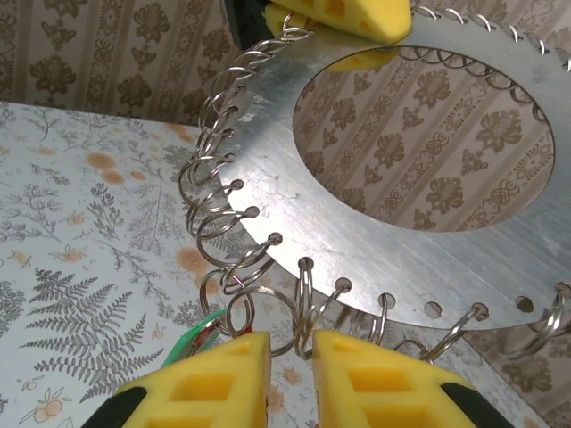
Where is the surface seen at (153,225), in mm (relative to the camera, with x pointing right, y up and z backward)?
(-176, -15, -456)

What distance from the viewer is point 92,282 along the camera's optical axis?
351mm

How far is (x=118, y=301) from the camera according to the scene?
1.139ft

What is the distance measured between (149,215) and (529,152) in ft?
1.891

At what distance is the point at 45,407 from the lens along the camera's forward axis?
255mm

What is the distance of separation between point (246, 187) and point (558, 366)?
64.3cm

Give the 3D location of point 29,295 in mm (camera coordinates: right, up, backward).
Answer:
(-234, -74, -312)

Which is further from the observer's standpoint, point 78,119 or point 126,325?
point 78,119

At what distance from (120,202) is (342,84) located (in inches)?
21.07

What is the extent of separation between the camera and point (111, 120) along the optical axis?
60.8cm

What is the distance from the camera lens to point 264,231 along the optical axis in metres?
0.098

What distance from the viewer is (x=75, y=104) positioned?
654 mm

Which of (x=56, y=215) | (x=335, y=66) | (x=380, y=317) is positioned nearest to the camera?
(x=380, y=317)

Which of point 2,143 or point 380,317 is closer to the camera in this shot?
point 380,317

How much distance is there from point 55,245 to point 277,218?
0.361 meters

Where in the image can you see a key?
(205, 327)

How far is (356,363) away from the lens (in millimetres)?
71

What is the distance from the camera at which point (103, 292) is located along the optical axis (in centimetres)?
34.7
